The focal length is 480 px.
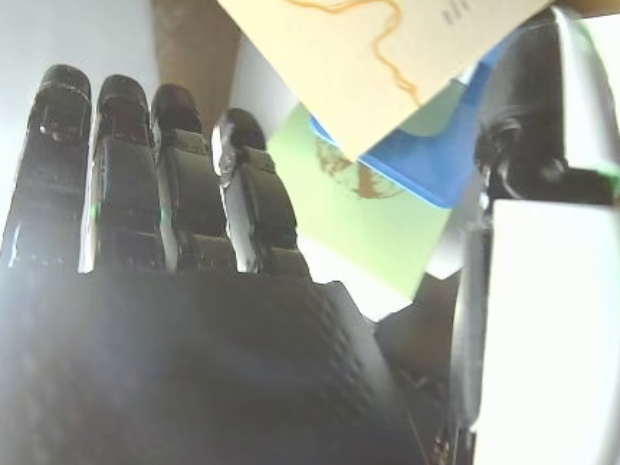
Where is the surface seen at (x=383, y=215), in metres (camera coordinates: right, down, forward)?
(0.059, -0.014, 0.395)

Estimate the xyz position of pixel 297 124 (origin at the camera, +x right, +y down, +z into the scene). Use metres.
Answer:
(-0.011, -0.091, 0.411)

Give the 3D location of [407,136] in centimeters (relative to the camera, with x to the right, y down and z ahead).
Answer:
(8.6, -8.5, 43.2)

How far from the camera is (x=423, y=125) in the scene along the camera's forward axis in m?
0.442

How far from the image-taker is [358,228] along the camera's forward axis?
382 mm

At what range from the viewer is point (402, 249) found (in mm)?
386

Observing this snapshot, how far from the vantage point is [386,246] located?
38.2cm

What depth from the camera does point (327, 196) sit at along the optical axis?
38.9cm

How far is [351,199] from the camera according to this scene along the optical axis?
1.291ft

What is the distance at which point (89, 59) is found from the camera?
0.366 metres

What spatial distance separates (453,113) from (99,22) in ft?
1.023

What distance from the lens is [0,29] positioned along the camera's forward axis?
28.2 cm

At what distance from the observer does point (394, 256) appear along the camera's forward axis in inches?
15.01
